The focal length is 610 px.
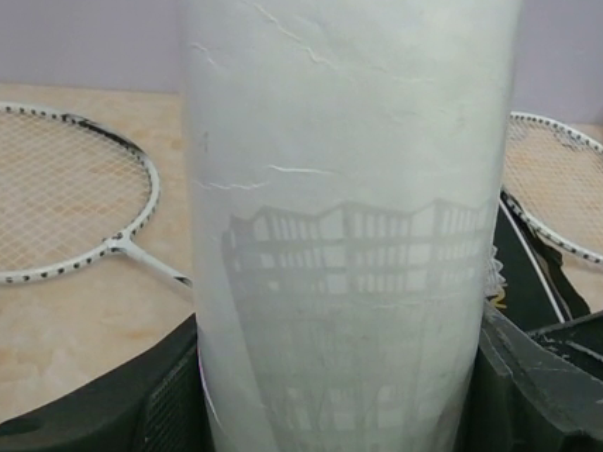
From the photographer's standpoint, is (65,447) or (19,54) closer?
(65,447)

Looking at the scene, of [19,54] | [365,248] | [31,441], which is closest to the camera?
[31,441]

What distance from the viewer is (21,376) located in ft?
1.210

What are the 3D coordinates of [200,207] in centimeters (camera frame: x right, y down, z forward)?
(-1.5, -0.3, 9.4)

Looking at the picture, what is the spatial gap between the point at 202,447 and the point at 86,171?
449mm

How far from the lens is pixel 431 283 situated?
0.089 meters

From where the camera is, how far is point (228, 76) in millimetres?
84

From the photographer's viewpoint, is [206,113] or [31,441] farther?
[206,113]

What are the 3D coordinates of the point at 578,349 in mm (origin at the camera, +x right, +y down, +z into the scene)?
(146, 66, 310)

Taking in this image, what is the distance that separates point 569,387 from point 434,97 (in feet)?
0.149

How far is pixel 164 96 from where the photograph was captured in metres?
0.628

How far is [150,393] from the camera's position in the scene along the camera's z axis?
3.38 inches

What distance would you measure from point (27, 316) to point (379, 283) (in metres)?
0.370

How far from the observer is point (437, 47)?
7.8 centimetres

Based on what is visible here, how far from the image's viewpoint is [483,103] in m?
0.085

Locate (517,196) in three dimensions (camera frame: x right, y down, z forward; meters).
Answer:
(0.208, -0.028, 0.570)

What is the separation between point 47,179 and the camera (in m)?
0.507

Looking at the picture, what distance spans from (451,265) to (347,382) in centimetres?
2.3

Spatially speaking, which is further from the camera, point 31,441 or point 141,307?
point 141,307

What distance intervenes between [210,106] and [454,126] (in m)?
0.034

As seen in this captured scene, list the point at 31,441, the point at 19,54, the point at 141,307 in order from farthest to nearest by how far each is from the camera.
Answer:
the point at 19,54 → the point at 141,307 → the point at 31,441

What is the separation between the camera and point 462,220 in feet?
0.289

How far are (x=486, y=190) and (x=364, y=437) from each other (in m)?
0.043
